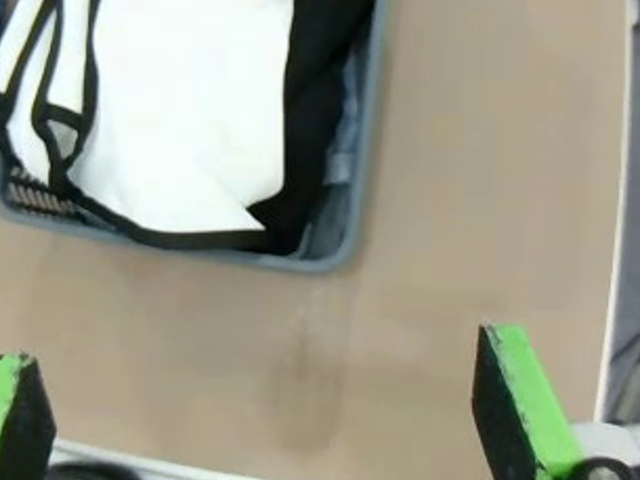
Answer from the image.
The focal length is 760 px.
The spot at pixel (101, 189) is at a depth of 41.3 cm.
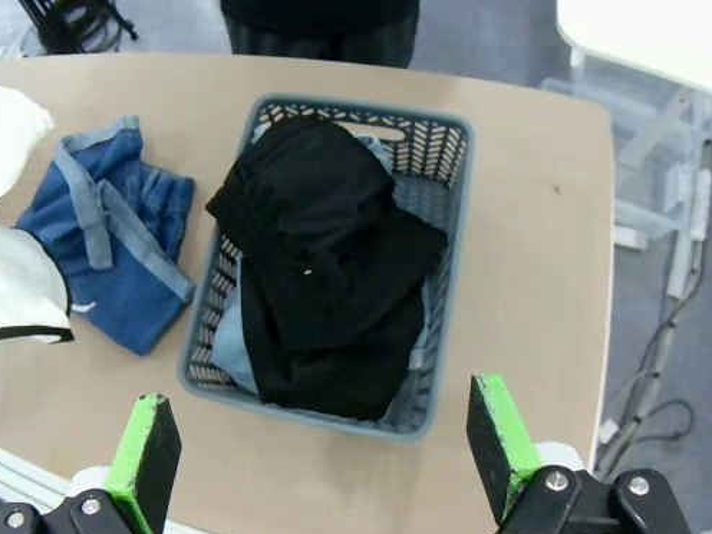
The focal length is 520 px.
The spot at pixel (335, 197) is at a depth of 40.9 cm.
